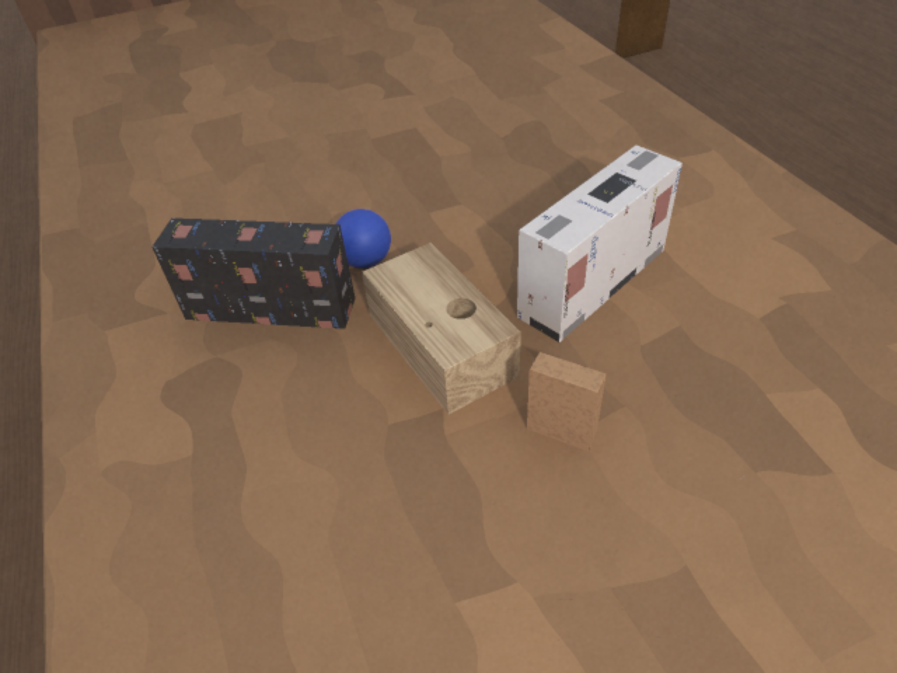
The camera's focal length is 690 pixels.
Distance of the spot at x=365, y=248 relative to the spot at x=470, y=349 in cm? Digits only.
17.7
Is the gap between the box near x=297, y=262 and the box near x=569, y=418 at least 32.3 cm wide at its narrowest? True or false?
false
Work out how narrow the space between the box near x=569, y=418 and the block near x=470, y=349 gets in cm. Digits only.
3.7
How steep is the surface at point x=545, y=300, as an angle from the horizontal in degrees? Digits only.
90
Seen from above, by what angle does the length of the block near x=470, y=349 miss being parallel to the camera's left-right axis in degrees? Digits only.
58
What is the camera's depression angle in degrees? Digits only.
46
